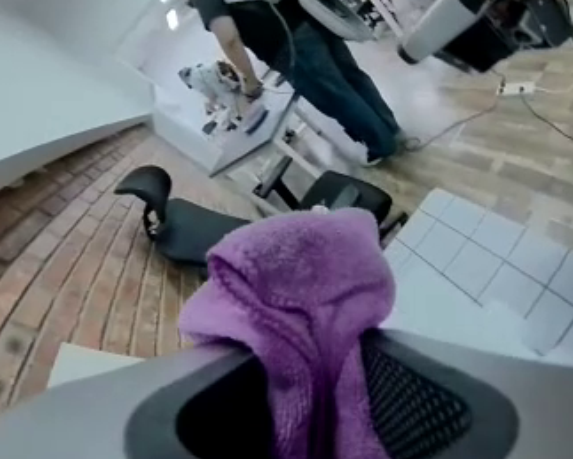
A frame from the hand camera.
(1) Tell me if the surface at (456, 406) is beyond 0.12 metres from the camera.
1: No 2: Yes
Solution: 1
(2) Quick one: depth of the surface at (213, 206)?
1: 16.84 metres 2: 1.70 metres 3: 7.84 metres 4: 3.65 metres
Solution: 2
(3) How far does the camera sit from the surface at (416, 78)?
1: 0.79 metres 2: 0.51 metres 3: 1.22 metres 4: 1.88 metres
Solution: 4
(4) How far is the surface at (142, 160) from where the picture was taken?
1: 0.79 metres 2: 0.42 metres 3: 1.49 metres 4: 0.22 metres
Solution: 3
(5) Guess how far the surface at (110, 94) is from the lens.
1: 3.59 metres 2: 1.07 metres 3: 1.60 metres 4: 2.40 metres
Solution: 3
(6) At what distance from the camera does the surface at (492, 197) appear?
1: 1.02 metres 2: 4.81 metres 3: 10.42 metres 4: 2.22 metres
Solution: 1
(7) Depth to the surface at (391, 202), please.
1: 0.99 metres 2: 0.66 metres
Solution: 1
